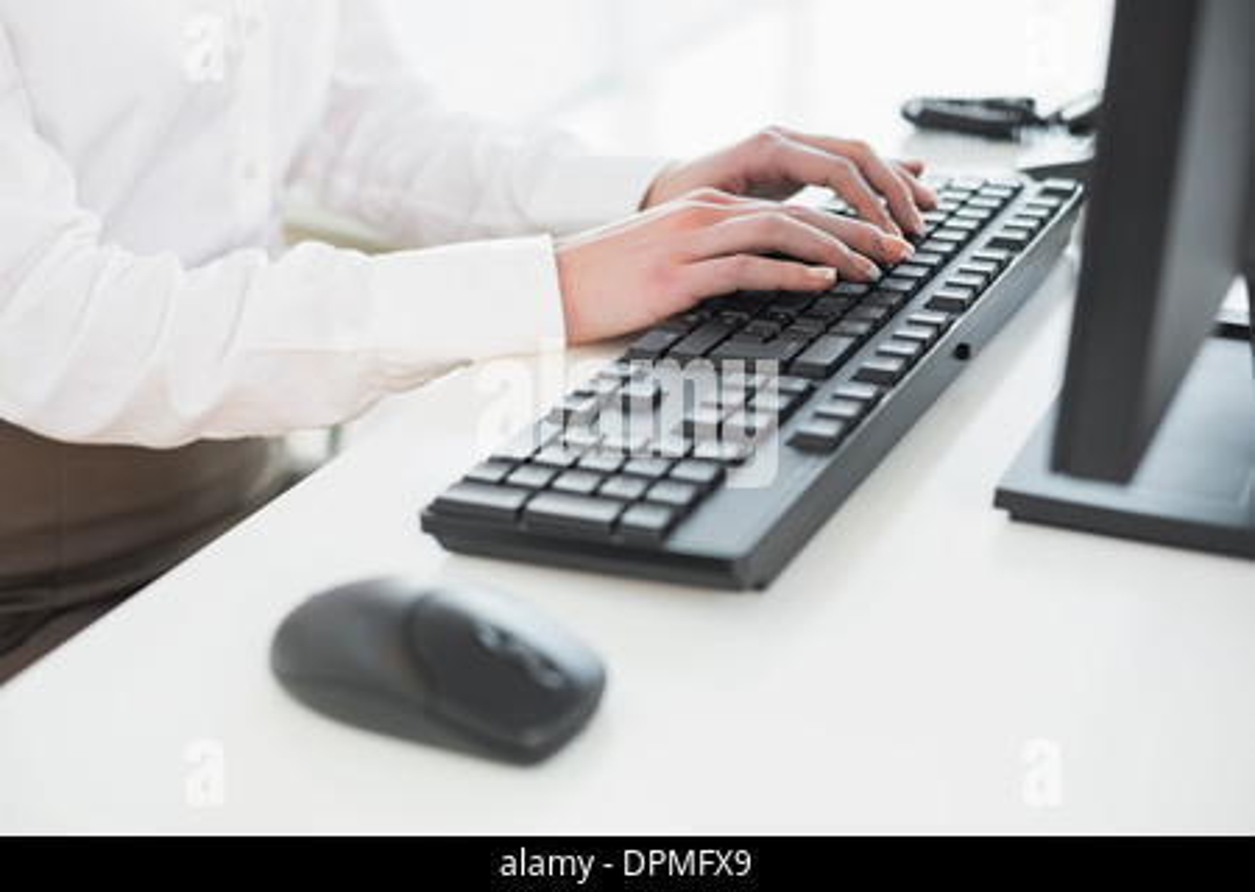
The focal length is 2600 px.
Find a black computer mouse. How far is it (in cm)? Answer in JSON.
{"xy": [439, 667], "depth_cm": 93.4}
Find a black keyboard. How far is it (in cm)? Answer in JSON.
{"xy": [757, 405], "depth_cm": 109.9}
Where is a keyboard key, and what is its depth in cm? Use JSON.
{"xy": [573, 514], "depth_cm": 102.8}
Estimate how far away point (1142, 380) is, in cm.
96.0
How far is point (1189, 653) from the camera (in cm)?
99.8
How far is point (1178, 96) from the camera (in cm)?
92.1
